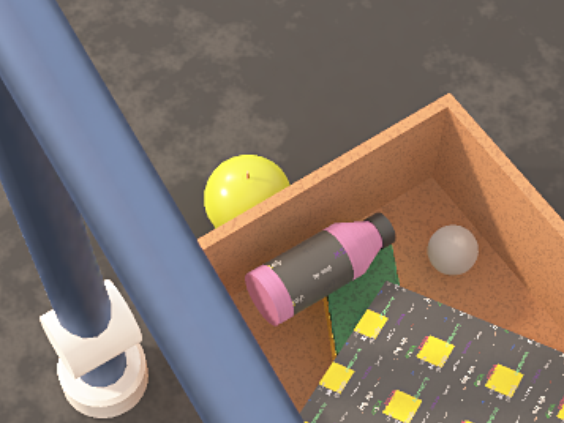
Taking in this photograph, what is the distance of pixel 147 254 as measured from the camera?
0.616m

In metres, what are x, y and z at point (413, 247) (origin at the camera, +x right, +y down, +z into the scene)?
(0.118, 0.032, 1.176)

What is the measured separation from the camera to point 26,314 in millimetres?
1142

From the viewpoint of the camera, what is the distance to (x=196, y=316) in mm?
615

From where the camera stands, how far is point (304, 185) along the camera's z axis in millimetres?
1071

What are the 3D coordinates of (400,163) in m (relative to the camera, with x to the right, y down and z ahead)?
(0.104, -0.042, 1.144)

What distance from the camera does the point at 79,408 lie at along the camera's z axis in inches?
42.71

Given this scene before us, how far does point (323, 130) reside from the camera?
1239 millimetres

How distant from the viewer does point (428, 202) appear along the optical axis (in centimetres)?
119.9

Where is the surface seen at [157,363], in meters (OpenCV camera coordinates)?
(-0.108, 0.132, 1.122)

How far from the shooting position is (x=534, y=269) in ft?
3.686

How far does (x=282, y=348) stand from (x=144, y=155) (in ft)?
1.703

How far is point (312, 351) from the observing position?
3.693 feet
